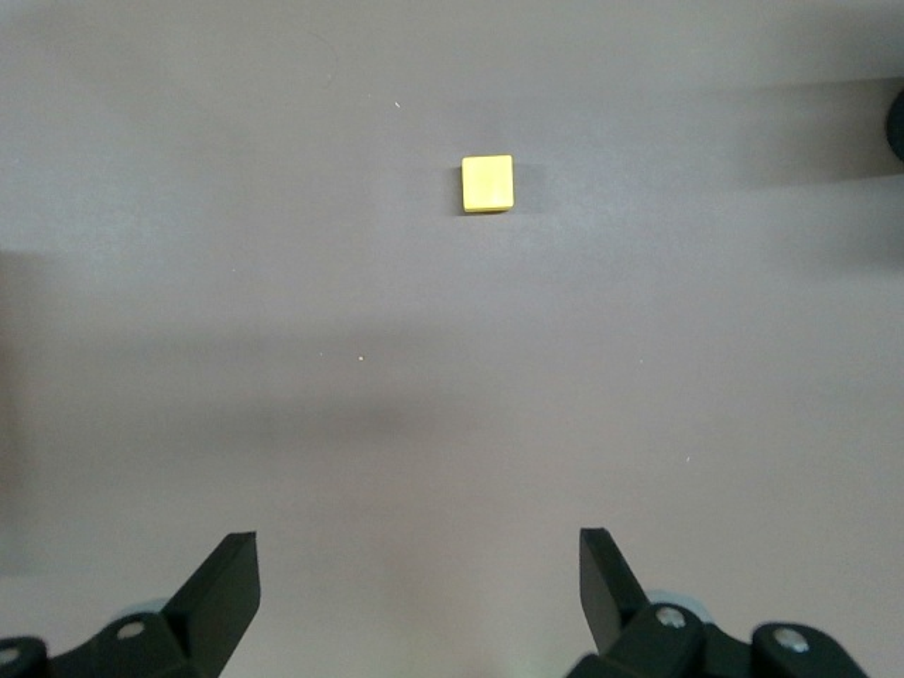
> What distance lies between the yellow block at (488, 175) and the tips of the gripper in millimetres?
about 440 millimetres
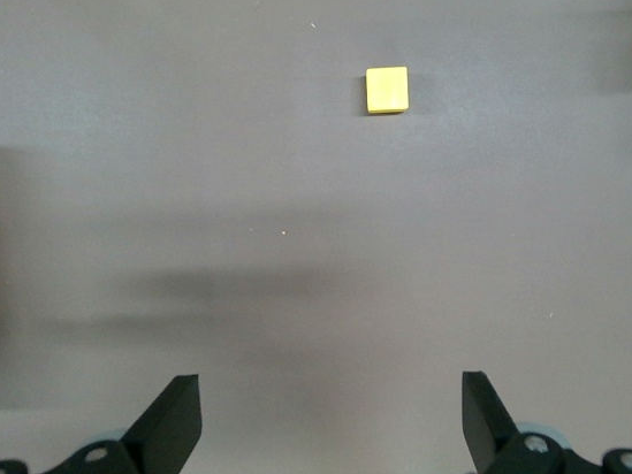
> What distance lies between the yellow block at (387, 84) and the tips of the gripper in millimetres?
about 439 millimetres
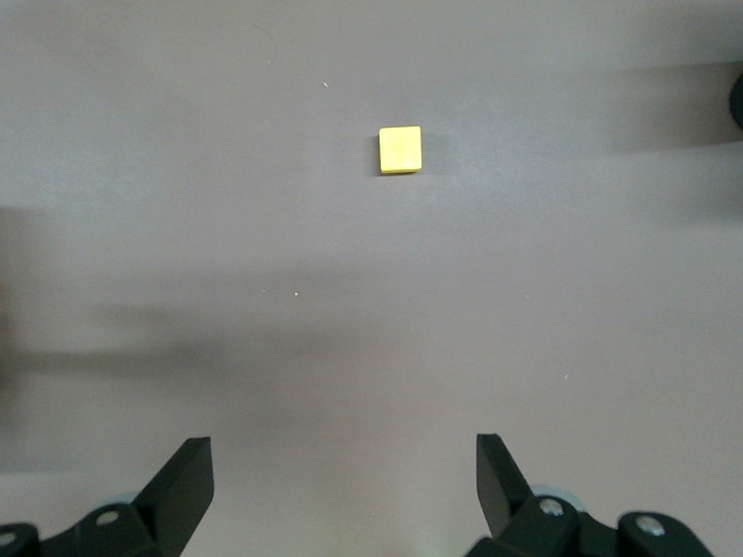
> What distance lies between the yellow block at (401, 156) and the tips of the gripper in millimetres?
about 433 millimetres
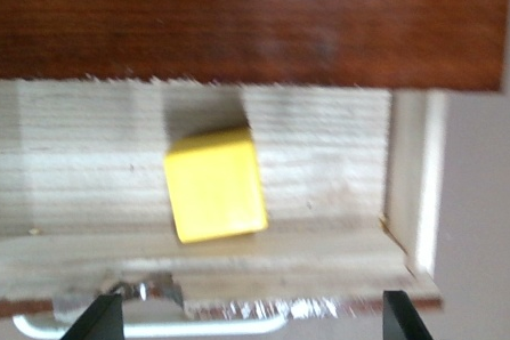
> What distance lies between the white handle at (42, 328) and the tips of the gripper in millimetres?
about 170 millimetres
